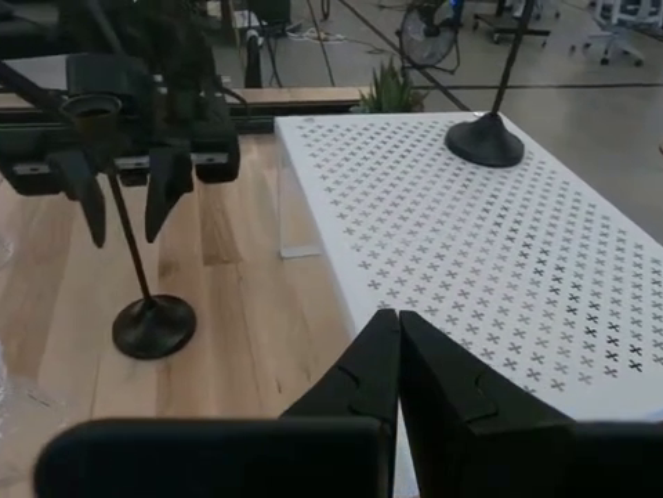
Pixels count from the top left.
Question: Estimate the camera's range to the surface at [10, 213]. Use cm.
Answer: 51.1 centimetres.

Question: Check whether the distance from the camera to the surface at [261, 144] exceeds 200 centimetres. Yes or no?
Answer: No.

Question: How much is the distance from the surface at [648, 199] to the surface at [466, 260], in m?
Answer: 2.538 metres.

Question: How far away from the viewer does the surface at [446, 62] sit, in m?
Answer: 3.583 metres.

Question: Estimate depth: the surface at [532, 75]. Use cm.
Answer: 350.6 centimetres.

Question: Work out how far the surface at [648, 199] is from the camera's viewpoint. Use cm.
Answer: 224.3 centimetres.

